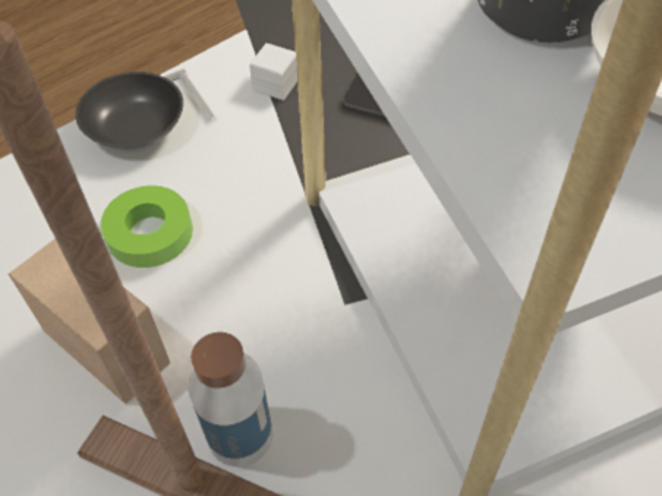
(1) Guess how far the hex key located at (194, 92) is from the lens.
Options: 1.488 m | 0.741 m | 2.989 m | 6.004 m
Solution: 0.741 m
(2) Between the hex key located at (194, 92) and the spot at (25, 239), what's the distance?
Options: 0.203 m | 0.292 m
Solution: 0.203 m
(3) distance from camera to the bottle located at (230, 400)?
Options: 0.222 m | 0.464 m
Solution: 0.464 m
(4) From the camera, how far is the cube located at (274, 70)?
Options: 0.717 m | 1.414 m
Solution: 0.717 m
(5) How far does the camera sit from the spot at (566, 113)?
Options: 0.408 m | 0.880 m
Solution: 0.408 m
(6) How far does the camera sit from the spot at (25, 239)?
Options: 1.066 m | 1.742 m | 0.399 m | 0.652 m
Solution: 0.652 m
